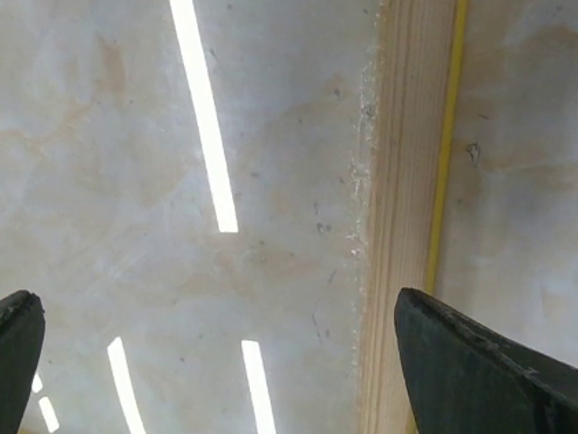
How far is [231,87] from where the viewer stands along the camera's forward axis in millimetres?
181

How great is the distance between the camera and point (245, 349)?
0.747 feet

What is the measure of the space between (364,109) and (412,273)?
0.177 ft

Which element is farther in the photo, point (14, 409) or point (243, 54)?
point (243, 54)

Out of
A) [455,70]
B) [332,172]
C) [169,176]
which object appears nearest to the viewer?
[455,70]

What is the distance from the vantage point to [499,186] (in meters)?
0.167

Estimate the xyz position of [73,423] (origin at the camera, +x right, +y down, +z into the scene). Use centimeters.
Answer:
(-11.0, 10.6, 29.4)

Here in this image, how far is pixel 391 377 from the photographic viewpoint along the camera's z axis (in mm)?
208

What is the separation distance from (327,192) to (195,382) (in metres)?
0.110

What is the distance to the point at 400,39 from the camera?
159mm

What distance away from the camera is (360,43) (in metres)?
0.163

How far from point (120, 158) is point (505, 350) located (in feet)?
0.488

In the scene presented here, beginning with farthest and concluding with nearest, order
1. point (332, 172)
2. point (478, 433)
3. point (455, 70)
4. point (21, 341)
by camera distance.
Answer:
point (332, 172) > point (455, 70) > point (21, 341) > point (478, 433)

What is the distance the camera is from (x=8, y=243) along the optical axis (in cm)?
25.1

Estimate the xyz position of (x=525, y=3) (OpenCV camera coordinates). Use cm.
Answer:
(5.6, -5.1, 14.6)

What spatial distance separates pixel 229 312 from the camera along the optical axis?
0.728 ft

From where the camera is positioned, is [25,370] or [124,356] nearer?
[25,370]

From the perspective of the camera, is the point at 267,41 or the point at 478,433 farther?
the point at 267,41

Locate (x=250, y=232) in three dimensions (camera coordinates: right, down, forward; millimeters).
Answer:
(-14, 5, 203)

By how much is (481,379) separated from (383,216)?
85 mm

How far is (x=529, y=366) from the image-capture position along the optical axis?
0.099 meters

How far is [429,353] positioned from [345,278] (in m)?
0.070

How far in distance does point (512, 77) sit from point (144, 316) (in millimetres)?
162
